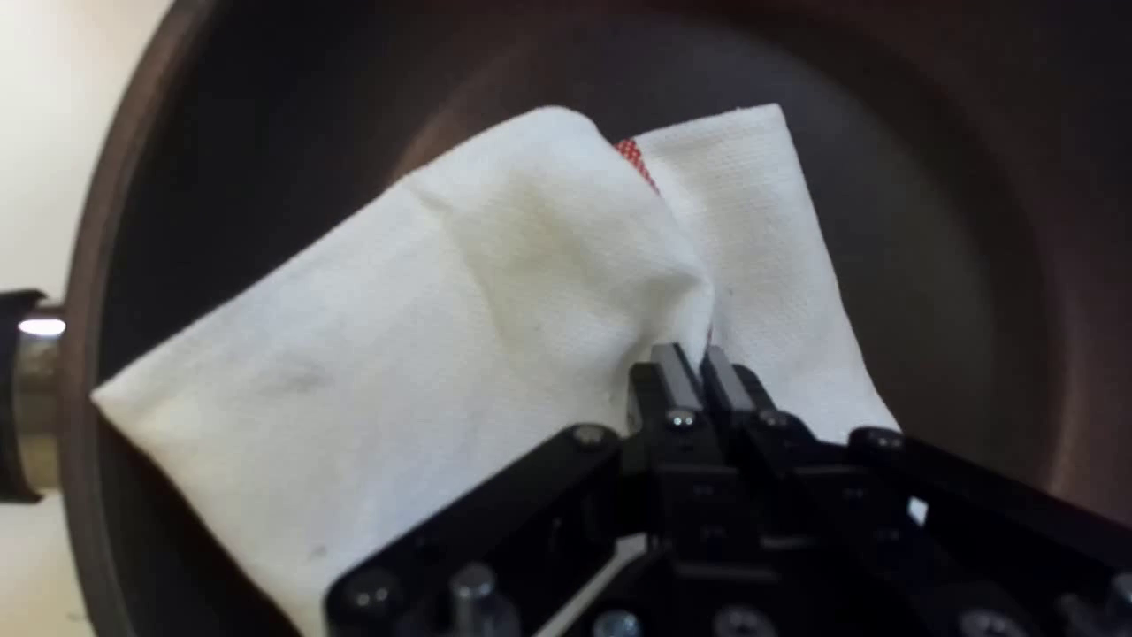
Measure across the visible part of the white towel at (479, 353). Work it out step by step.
Real size ≈ 17.3 cm
Edge pixels: (163, 469), (819, 230)
Apparent size = √((819 - 163)² + (469 - 230)²) = 698 px
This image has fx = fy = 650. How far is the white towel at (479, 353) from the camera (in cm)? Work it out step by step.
Depth = focal length × real size / apparent size = 650 × 17.3 / 698 = 16.1 cm
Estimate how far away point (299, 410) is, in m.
0.153
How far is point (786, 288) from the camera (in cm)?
18.1
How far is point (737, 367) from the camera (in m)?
0.157
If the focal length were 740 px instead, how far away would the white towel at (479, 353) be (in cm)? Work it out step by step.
Depth = focal length × real size / apparent size = 740 × 17.3 / 698 = 18.3 cm
